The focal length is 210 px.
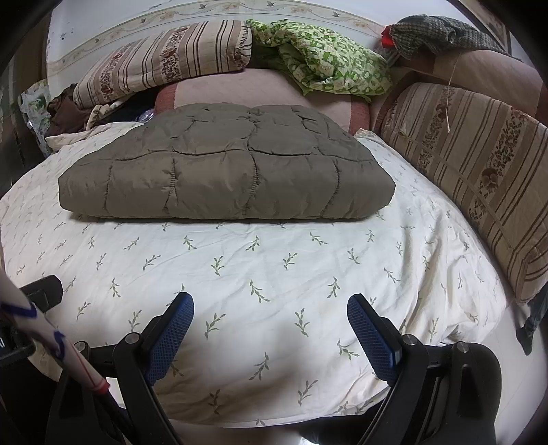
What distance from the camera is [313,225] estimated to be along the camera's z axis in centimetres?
28.3

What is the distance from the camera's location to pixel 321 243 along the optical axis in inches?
10.13

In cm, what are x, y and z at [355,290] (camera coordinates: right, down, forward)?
(9.0, 5.8, 20.7)

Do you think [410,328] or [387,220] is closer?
[410,328]

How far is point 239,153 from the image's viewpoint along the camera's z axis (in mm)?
233

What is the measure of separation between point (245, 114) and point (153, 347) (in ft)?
1.197

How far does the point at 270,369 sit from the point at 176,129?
1.038 feet

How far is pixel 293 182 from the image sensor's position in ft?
0.770

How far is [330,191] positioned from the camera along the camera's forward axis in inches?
9.64

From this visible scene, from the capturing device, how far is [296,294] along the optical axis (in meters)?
0.201

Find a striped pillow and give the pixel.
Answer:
[164, 62]

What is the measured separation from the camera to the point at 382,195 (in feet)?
0.852

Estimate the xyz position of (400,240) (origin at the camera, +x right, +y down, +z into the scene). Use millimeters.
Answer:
(186, 5, 263)

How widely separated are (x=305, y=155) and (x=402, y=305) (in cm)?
21.0

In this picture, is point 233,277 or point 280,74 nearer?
point 233,277

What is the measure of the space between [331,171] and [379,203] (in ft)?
0.298

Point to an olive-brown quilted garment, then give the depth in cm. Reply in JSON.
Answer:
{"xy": [226, 171], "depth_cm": 22.6}

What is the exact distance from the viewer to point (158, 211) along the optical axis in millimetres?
237

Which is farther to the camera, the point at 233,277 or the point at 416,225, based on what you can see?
the point at 416,225
